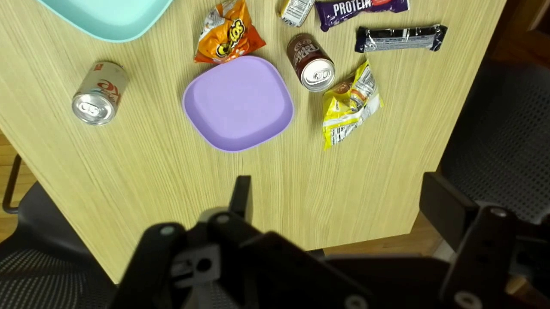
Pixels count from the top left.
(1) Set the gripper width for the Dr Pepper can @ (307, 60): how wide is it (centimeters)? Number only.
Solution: 5.2
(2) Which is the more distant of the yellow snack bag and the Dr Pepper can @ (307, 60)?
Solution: yellow snack bag
